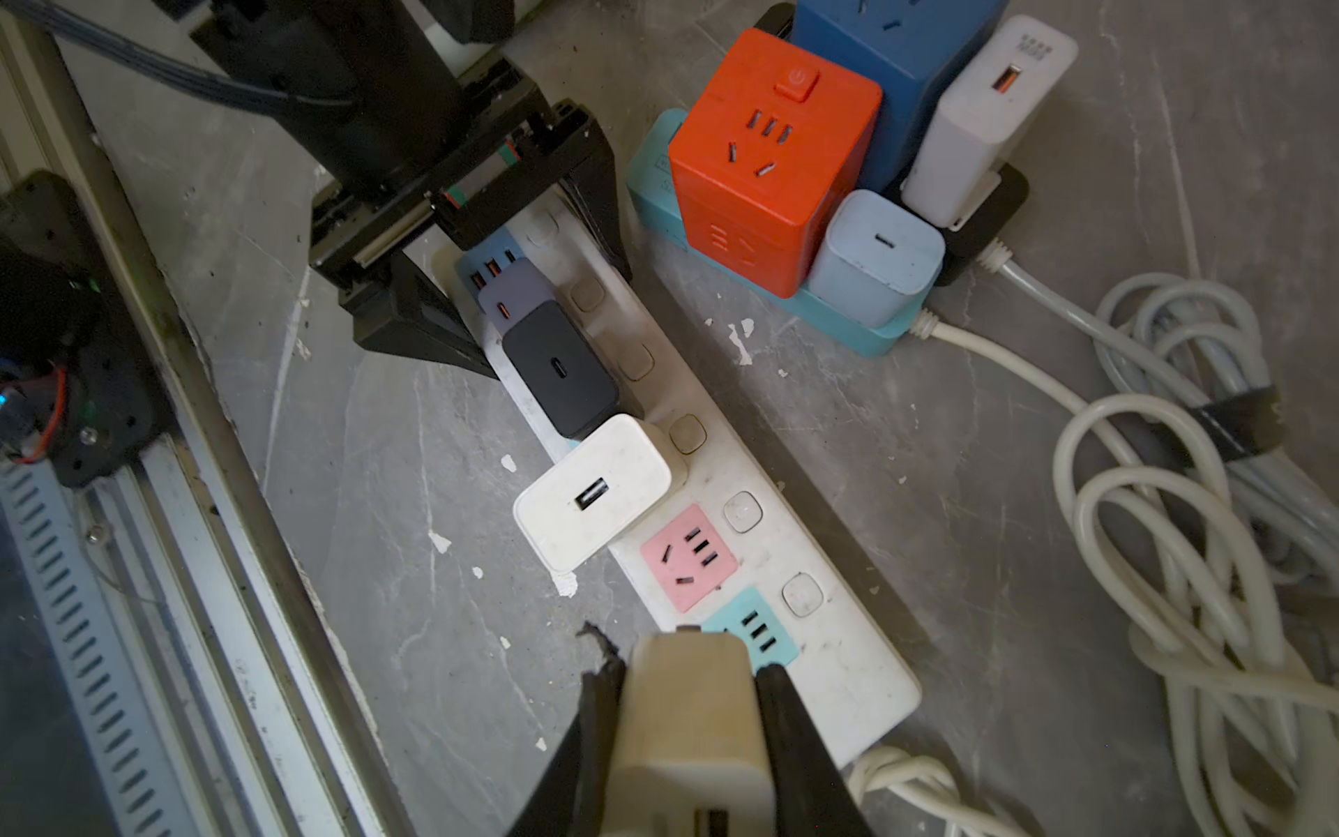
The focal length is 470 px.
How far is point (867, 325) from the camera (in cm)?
21.3
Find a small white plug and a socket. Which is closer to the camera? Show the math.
Small white plug: at (621, 472), depth: about 16.4 cm
Socket: at (690, 559), depth: about 21.1 cm
Compare the depths: 16.4 < 21.1
Answer: small white plug
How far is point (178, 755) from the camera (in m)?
0.257
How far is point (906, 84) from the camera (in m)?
0.167
